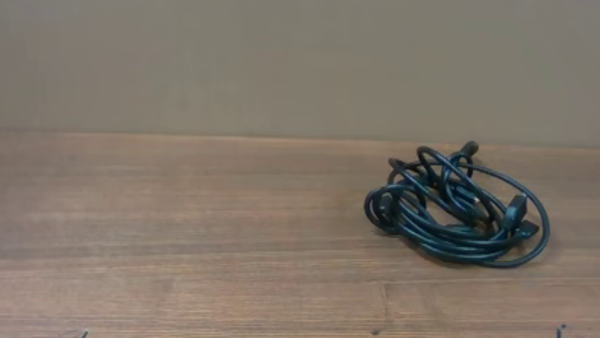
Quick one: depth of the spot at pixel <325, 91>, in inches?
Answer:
24.2
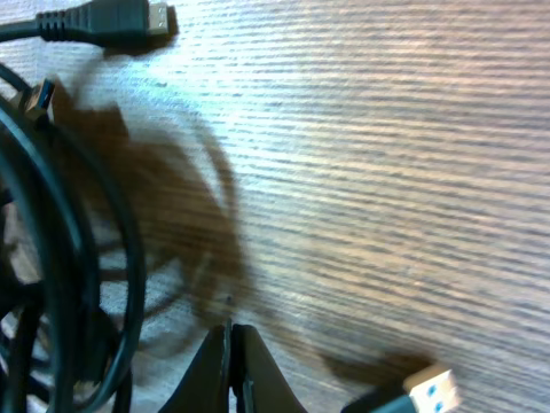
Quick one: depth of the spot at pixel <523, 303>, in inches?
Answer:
4.0
